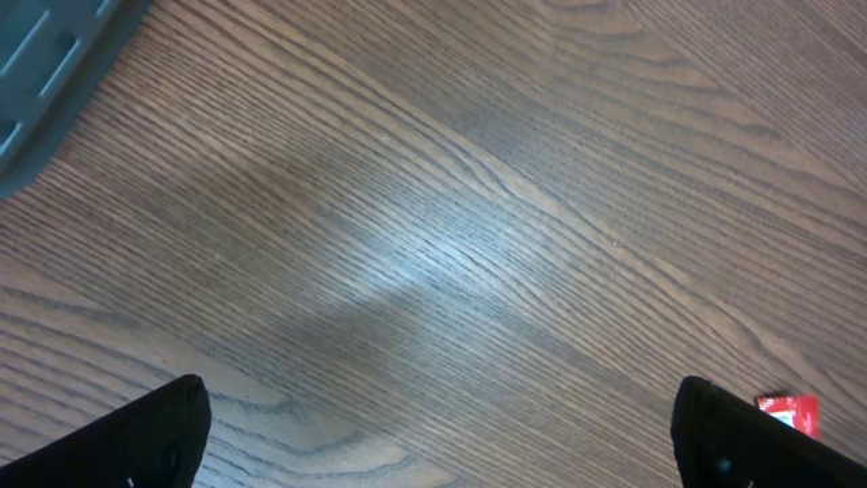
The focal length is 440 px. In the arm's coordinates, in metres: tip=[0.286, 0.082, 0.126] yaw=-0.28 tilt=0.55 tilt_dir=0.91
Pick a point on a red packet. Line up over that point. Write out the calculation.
Red packet: at (793, 408)
Where the gripper would land: (373, 323)
Offset right in the image ≈ 0.272 m
Offset up in the image ≈ -0.060 m
Image right, in the arm's axes = (cos(yaw), sin(yaw)) = (cos(-0.28), sin(-0.28)) = (0.961, -0.276)
Image up, in the arm's axes = (-sin(yaw), cos(yaw)) = (0.276, 0.961)
Move = offset right · image right + offset up · image up = 0.272 · (0.961, -0.276) + (-0.060) · (0.276, 0.961) = (0.245, -0.133) m
New position = tip + move = (0.286, 0.082) + (0.245, -0.133) = (0.531, -0.051) m
Distance to move = √(0.245² + (-0.133)²) = 0.279 m
Lined up already (within 0.02 m)? 0.279 ≥ 0.02, so no
